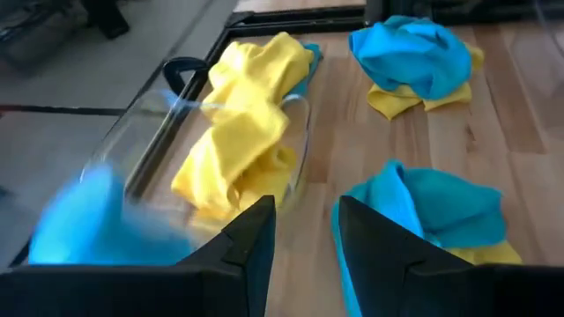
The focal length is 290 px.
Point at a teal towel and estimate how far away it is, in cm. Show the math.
Location: (408, 51)
Opposite edges: (349, 41), (470, 69)
Span in the image = √((470 − 349)² + (69 − 41)²) = 124 px
Real span ≈ 17.5 cm
Depth = focal length × real span / span in the image = 290 × 17.5 / 124 = 40.9 cm
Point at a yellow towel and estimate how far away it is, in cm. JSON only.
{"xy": [394, 101], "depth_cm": 44.5}
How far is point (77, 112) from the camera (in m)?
2.23
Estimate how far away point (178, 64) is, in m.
0.57
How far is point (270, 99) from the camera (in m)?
0.44
